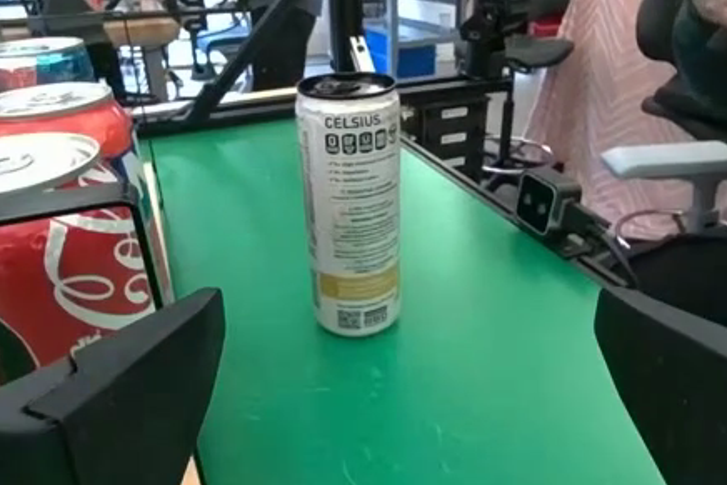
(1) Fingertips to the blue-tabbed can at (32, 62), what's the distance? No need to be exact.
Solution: 274 millimetres
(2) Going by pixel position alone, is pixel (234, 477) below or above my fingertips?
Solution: below
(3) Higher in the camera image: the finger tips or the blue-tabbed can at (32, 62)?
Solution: the blue-tabbed can at (32, 62)
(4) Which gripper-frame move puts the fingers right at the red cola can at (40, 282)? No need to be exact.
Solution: left 79 millimetres, then up 3 millimetres, then forward 7 millimetres
